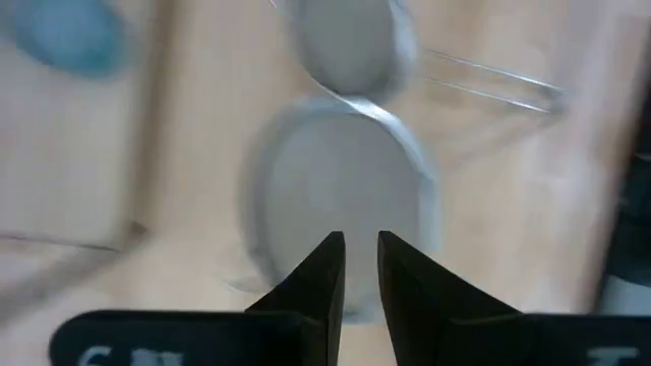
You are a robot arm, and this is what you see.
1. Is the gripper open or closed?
Slightly open
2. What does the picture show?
A blurry view of a black two-fingered gripper above two round mesh strainers on a light wooden surface, with a blue object at the upper left.
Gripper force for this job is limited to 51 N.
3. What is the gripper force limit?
The gripper force limit is 51 N.
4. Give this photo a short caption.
Gripper above a wooden surface
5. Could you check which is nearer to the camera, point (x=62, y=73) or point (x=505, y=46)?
point (x=62, y=73)
